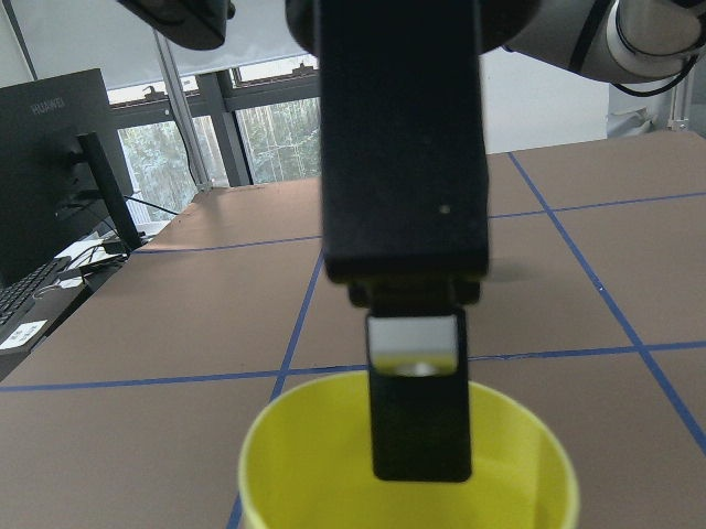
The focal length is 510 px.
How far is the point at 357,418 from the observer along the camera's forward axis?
0.20 meters

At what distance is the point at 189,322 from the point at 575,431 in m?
0.53

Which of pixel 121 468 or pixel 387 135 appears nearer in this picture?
pixel 387 135

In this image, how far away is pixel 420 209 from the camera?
0.340 feet

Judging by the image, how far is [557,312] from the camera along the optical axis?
63.6 cm

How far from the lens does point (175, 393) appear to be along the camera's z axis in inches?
24.00

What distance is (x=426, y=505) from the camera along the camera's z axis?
0.543 feet

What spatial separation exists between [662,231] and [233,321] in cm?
65.9

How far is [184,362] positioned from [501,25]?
615mm

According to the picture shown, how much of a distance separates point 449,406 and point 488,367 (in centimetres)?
47.0

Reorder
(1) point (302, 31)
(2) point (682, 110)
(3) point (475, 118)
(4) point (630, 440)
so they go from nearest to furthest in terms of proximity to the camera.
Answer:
(3) point (475, 118) < (1) point (302, 31) < (4) point (630, 440) < (2) point (682, 110)

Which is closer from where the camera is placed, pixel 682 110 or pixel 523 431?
pixel 523 431

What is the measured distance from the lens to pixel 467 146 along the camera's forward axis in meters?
0.10

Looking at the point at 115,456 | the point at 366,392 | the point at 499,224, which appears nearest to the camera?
the point at 366,392

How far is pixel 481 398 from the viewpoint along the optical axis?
0.635ft

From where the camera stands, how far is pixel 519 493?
17.1 cm

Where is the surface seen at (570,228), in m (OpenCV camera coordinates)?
(0.357, -0.062, 0.838)

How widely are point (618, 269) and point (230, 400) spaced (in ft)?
1.77

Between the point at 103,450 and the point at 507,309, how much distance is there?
500 mm

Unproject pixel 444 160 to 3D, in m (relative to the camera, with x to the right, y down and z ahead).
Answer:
(0.018, -0.021, 0.103)

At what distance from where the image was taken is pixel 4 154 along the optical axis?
2.940ft

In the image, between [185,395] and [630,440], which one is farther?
[185,395]

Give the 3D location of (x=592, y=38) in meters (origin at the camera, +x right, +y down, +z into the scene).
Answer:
(0.212, -0.202, 0.450)
